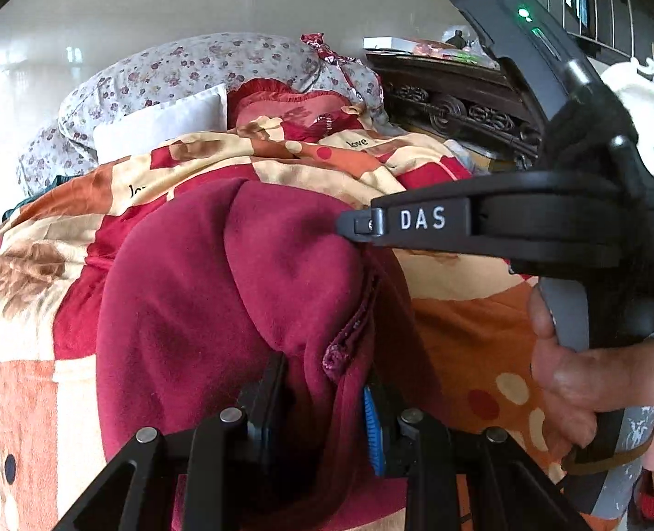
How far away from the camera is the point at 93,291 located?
0.680 feet

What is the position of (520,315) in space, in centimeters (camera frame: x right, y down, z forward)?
(20.8, 4.9, 25.0)

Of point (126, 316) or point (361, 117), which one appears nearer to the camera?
point (126, 316)

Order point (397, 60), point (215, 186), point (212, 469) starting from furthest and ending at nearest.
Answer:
point (397, 60) > point (215, 186) > point (212, 469)

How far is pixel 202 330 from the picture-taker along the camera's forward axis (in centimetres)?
11.3

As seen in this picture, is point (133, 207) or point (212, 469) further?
point (133, 207)

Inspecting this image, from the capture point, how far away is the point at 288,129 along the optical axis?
0.676m

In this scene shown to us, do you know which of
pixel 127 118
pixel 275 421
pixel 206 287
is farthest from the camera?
pixel 127 118

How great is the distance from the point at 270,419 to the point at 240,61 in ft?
3.076

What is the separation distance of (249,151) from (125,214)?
220mm

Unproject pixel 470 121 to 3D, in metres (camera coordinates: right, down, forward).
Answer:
(0.484, -0.500, 0.789)

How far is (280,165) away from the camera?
0.393 metres

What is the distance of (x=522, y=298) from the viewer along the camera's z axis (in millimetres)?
269

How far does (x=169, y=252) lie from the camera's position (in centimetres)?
13.4

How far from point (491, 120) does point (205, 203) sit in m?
0.925

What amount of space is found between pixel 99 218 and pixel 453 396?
506 millimetres

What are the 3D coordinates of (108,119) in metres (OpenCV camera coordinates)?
(-0.635, -0.449, 0.570)

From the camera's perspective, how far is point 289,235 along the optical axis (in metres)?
0.139

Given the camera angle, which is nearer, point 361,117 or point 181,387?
point 181,387

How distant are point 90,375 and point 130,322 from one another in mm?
119

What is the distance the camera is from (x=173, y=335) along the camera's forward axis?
10.8cm

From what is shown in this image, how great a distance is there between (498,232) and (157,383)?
127 millimetres

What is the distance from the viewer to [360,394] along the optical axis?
89 millimetres
